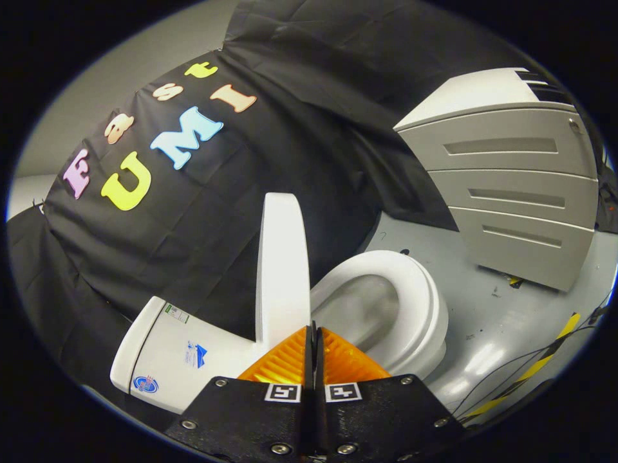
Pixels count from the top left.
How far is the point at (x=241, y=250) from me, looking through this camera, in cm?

Around 92.8 cm.

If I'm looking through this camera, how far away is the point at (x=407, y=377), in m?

That's 0.063 m.

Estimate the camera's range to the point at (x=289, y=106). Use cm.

Its depth is about 93.2 cm.

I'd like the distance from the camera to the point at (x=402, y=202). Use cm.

It's 96.0 cm away.

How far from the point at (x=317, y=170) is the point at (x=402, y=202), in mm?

Estimated: 466 mm.

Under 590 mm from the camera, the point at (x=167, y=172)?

No

